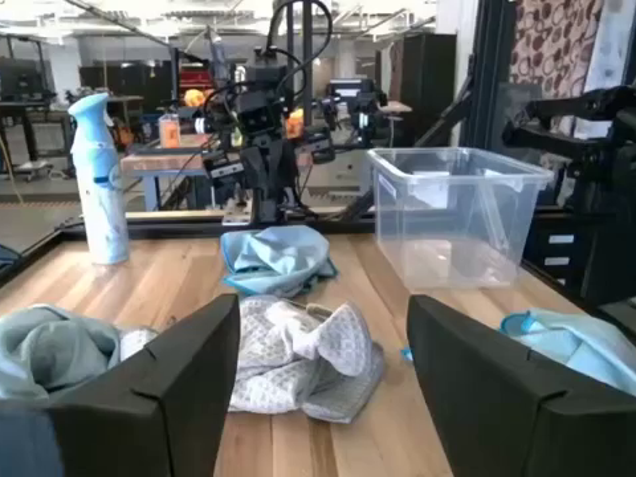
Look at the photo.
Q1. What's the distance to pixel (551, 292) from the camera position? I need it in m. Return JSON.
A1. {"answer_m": 0.556}

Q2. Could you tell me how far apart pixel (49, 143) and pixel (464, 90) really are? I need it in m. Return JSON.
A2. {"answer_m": 5.654}

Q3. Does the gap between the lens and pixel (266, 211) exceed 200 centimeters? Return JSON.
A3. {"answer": false}

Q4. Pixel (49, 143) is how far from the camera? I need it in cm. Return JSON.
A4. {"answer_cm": 504.7}

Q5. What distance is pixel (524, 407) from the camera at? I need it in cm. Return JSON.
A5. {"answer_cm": 6.5}

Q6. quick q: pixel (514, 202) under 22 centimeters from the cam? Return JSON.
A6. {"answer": false}

